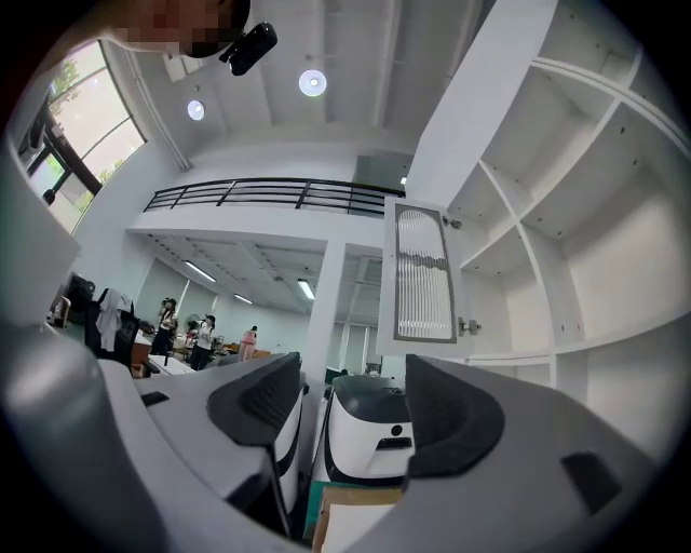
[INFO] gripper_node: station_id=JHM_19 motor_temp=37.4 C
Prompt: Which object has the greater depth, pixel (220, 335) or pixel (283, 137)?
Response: Pixel (220, 335) is deeper.

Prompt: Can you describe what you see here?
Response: My two gripper jaws are in front of me in a bright, high-ceilinged room, with empty white shelves and an open cabinet door on the right and a few people in the background on the left.

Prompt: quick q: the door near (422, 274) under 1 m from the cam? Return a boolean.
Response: True

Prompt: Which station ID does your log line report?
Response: Station ID JHM_19

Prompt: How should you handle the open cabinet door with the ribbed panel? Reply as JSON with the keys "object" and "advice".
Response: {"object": "open cabinet door", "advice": "Push gently on the frame rather than the ribbed panel, and let it swing on its hinges without forcing it."}

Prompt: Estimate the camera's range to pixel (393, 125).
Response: Close to 3.35 m.

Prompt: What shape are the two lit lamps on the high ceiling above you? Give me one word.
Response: Round

